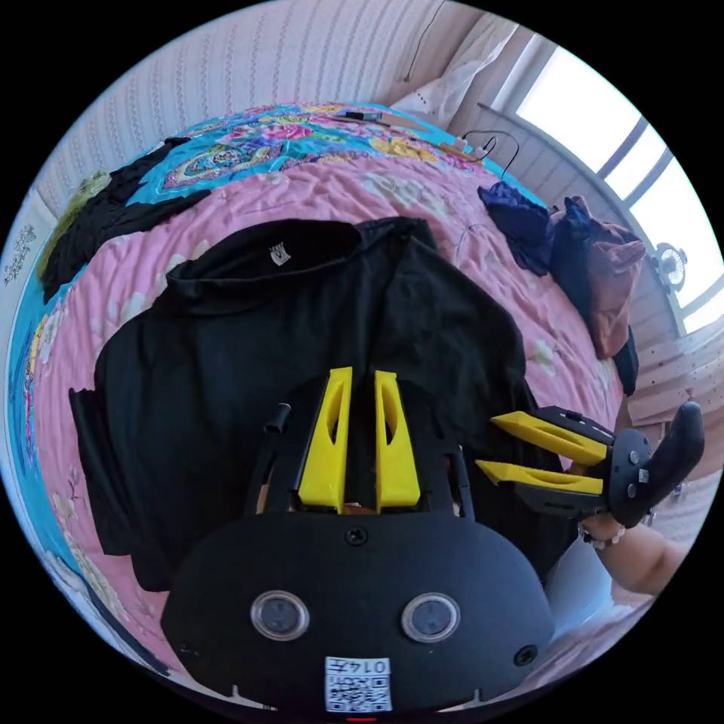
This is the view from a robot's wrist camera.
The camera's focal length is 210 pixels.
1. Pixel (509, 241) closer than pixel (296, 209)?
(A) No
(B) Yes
(A)
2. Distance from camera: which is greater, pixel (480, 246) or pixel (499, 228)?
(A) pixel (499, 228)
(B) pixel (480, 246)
(A)
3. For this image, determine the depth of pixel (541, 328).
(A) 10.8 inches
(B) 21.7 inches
(A)
